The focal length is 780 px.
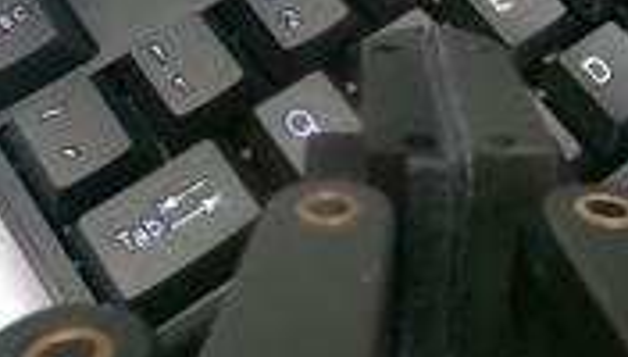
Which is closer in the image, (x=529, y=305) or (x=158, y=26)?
(x=529, y=305)

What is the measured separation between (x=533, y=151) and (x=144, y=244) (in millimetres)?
53

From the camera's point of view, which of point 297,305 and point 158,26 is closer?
point 297,305

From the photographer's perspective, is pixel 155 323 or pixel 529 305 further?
pixel 155 323

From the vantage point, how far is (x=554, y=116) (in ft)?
0.39

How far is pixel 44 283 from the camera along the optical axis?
0.352 feet

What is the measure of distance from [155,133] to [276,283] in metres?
0.05

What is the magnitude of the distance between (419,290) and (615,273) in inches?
0.99

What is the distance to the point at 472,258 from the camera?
86 mm

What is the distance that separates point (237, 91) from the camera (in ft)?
0.38

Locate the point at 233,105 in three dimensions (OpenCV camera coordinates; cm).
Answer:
(-1.2, -1.1, 11.6)

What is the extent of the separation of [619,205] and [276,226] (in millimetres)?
35

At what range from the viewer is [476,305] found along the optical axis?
0.09m

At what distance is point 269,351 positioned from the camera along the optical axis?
0.06 meters

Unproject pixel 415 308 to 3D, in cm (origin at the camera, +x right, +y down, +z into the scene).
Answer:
(1.2, 1.5, 8.8)

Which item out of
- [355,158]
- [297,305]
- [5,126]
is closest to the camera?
[297,305]

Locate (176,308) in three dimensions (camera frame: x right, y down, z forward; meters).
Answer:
(-0.018, 0.018, 0.107)

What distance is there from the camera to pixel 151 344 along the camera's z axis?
67mm

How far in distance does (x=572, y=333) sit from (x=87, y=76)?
78 mm

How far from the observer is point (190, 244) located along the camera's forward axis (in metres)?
0.11

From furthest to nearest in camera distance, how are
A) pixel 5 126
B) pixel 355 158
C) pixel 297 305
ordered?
pixel 5 126 → pixel 355 158 → pixel 297 305

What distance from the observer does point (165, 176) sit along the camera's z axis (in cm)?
11.0
